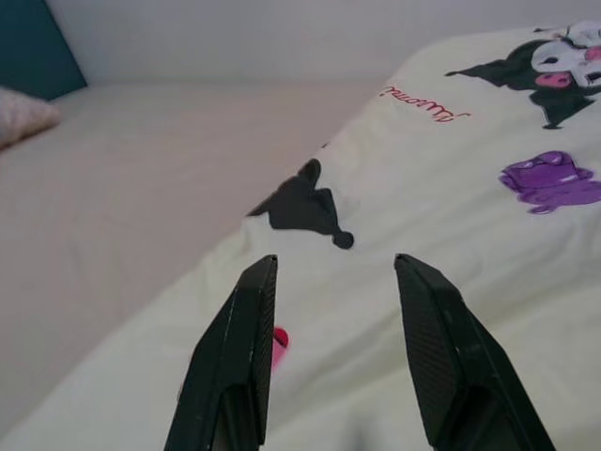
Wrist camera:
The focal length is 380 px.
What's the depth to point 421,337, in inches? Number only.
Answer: 3.5
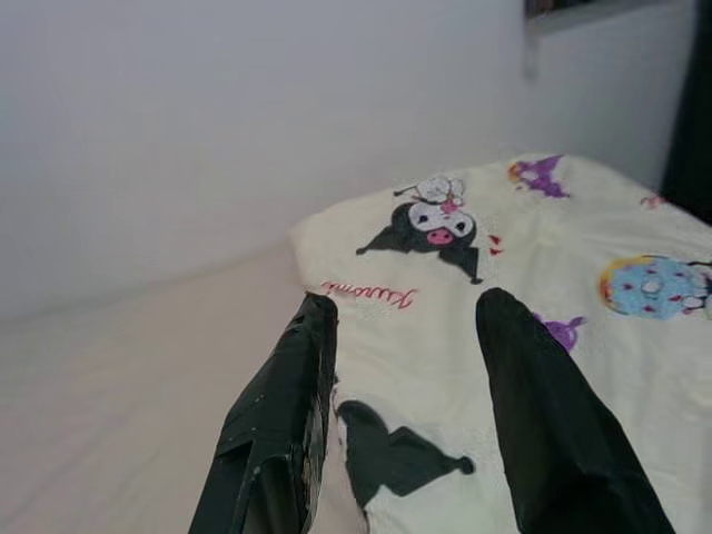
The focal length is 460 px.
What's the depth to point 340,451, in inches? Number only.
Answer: 21.9
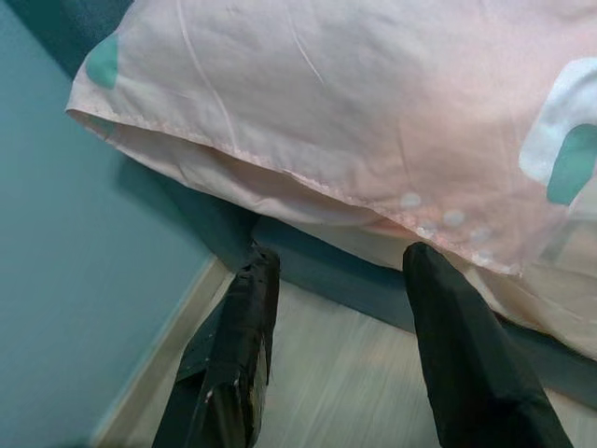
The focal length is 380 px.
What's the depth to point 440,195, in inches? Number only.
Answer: 9.0
